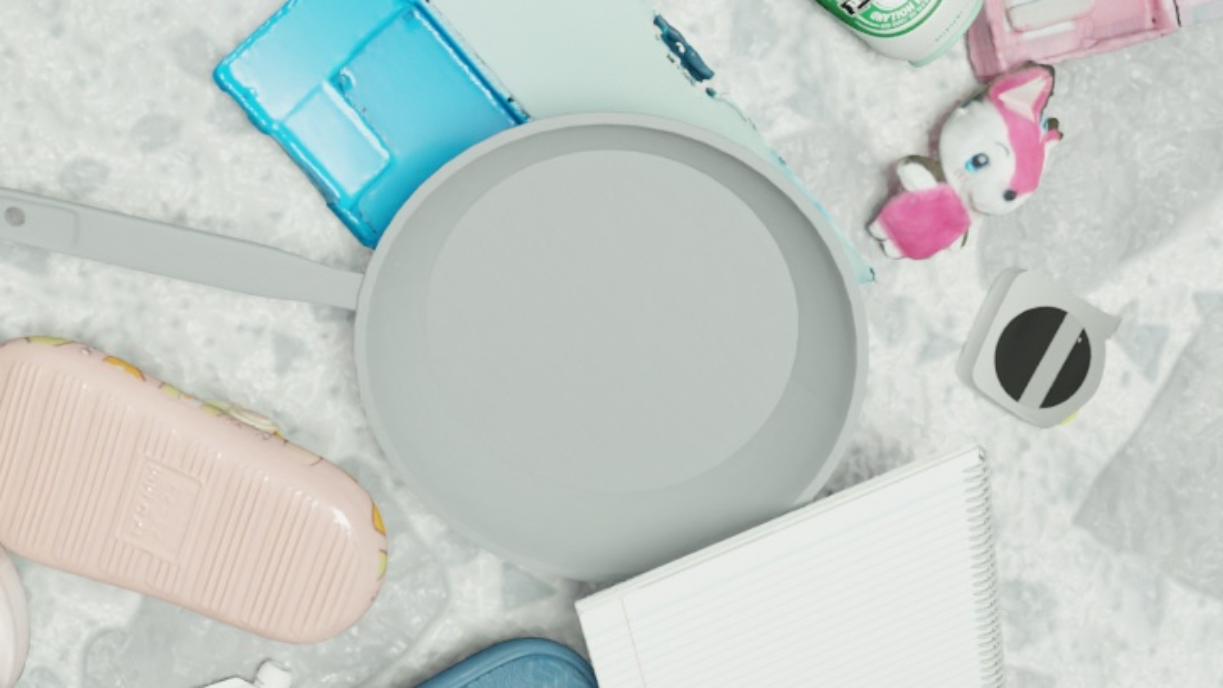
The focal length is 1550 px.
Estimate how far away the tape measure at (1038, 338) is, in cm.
72.5
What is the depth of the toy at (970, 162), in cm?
69.2
